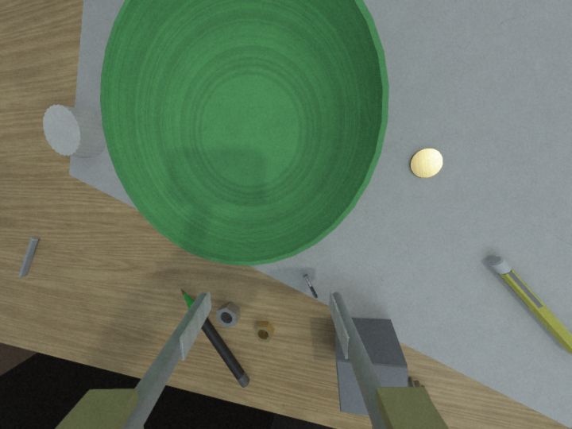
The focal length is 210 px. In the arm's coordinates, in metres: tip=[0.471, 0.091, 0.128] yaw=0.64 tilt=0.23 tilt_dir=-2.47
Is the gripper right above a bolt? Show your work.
Bolt: pixel (310, 285)
Going straight down, the gripper lands at: (286, 267)
Offset right in the image ≈ 0.022 m
Offset up in the image ≈ -0.014 m
Image right, in the arm's axes = (cos(yaw), sin(yaw)) = (cos(0.64), sin(0.64)) = (0.802, 0.597)
Image up, in the arm's axes = (-sin(yaw), cos(yaw)) = (-0.597, 0.802)
Move = offset right × image right + offset up × image up = 0.022 × (0.802, 0.597) + (-0.014) × (-0.597, 0.802) = (0.026, 0.002) m
New position = tip + move = (0.471, 0.091) + (0.026, 0.002) = (0.497, 0.093) m
Distance to move = √(0.026² + 0.002²) = 0.026 m
Lined up (within 0.02 m)? 0.026 ≥ 0.02, so no
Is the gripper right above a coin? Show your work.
Coin: pixel (426, 163)
Going straight down, the gripper lands at: (286, 267)
Offset right in the image ≈ 0.099 m
Offset up in the image ≈ 0.088 m
Image right, in the arm's axes = (cos(yaw), sin(yaw)) = (cos(0.64), sin(0.64)) = (0.802, 0.597)
Image up, in the arm's axes = (-sin(yaw), cos(yaw)) = (-0.597, 0.802)
Move = offset right × image right + offset up × image up = 0.099 × (0.802, 0.597) + 0.088 × (-0.597, 0.802) = (0.027, 0.130) m
New position = tip + move = (0.471, 0.091) + (0.027, 0.130) = (0.498, 0.221) m
Distance to move = √(0.027² + 0.130²) = 0.133 m
Lined up (within 0.02 m)? 0.133 ≥ 0.02, so no
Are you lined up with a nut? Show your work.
Nut: pixel (262, 334)
Going straight down, the gripper lands at: (286, 267)
Offset right in the image ≈ -0.023 m
Offset up in the image ≈ -0.073 m
Image right, in the arm's axes = (cos(yaw), sin(yaw)) = (cos(0.64), sin(0.64)) = (0.802, 0.597)
Image up, in the arm's axes = (-sin(yaw), cos(yaw)) = (-0.597, 0.802)
Move = offset right × image right + offset up × image up = -0.023 × (0.802, 0.597) + (-0.073) × (-0.597, 0.802) = (0.025, -0.072) m
New position = tip + move = (0.471, 0.091) + (0.025, -0.072) = (0.496, 0.019) m
Distance to move = √(0.025² + (-0.072)²) = 0.076 m
Lined up (within 0.02 m)? 0.076 ≥ 0.02, so no
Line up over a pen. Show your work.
Pen: pixel (221, 348)
Going straight down, the gripper lands at: (286, 267)
Offset right in the image ≈ -0.066 m
Offset up in the image ≈ -0.093 m
Image right, in the arm's axes = (cos(yaw), sin(yaw)) = (cos(0.64), sin(0.64)) = (0.802, 0.597)
Image up, in the arm's axes = (-sin(yaw), cos(yaw)) = (-0.597, 0.802)
Move = offset right × image right + offset up × image up = -0.066 × (0.802, 0.597) + (-0.093) × (-0.597, 0.802) = (0.003, -0.114) m
New position = tip + move = (0.471, 0.091) + (0.003, -0.114) = (0.474, -0.023) m
Distance to move = √(0.003² + (-0.114)²) = 0.114 m
Already lined up (within 0.02 m)? 0.114 ≥ 0.02, so no
